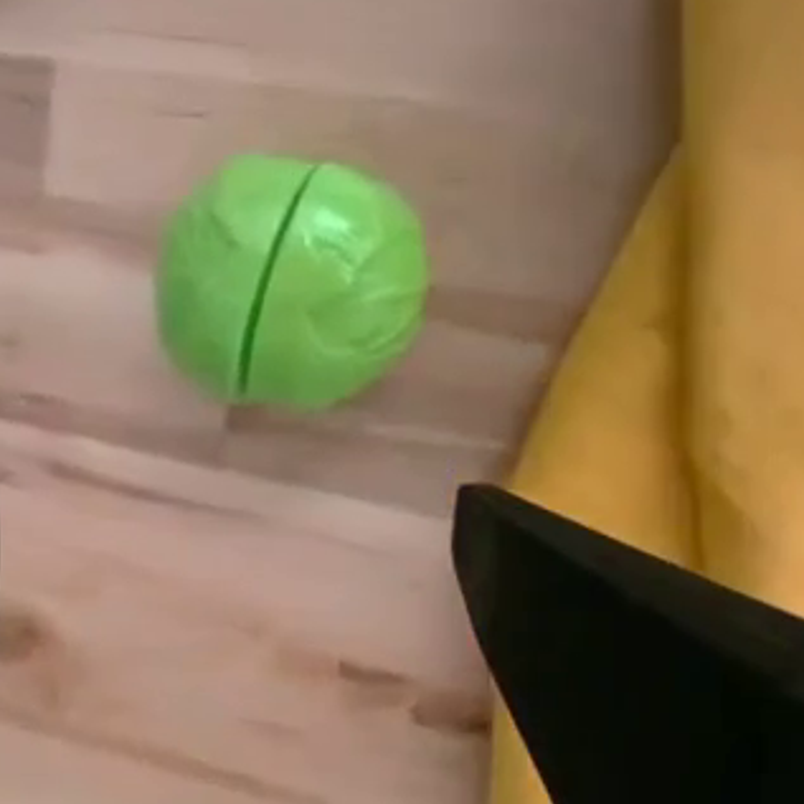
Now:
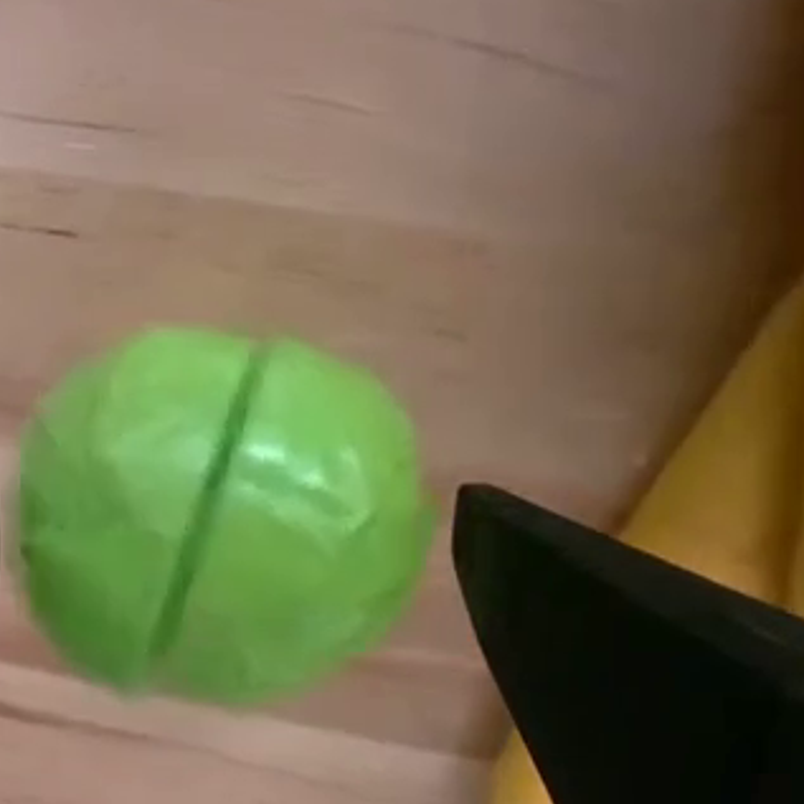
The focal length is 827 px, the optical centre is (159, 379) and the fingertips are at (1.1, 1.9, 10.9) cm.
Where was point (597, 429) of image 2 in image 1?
[558, 248]
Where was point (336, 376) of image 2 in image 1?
[364, 180]
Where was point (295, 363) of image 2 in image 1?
[336, 171]
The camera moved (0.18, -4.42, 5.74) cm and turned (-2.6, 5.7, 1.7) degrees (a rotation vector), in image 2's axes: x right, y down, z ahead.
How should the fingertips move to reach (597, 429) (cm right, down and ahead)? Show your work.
Same point in image 1: (558, 248)
Lens distortion: small
With the camera's turn undone = (558, 248) rotated by (2.6, -5.7, -1.7) degrees = (459, 205)
Disparity in y = 205 - 429 = -224 px
Pixels from centre = 205 - 379 = -174 px
Depth = (focal length * move down - pixels from centre * move ahead) / disparity = (827 * (-4.42) - (-174) * 5.74) / (-224) = (-3655.34 - (-998.76)) / (-224) = -2656.58 / (-224) = 11.9 cm
Right of the camera = (x - centre x) * depth / focal length = (597 - 159) * 11.9 / 827 = 6.3 cm
Down from the camera = (y - centre y) * depth / focal length = (429 - 379) * 11.9 / 827 = 0.7 cm
Offset = (right, down, depth) - fingertips = (6.3, 0.7, 11.9) - (1.1, 1.9, 10.9) = (5.2, -1.2, 1.0) cm
Between the fingers? no
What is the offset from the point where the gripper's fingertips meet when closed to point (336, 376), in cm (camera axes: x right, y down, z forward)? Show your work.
Same point in image 1: (364, 180)
Lens distortion: small
With the camera's turn undone = (364, 180) rotated by (2.6, -5.7, -1.7) degrees = (274, 139)
Disparity in y = 139 - 376 = -237 px
Pixels from centre = 139 - 379 = -240 px
Depth = (focal length * move down - pixels from centre * move ahead) / disparity = (827 * (-4.42) - (-240) * 5.74) / (-237) = (-3655.34 - (-1377.6)) / (-237) = -2277.74 / (-237) = 9.6 cm
Right of the camera = (x - centre x) * depth / focal length = (336 - 159) * 9.6 / 827 = 2.1 cm
Down from the camera = (y - centre y) * depth / focal length = (376 - 379) * 9.6 / 827 = 0.0 cm
Offset = (right, down, depth) - fingertips = (2.1, 0.0, 9.6) - (1.1, 1.9, 10.9) = (1.0, -1.9, -1.3) cm
Between the fingers? no
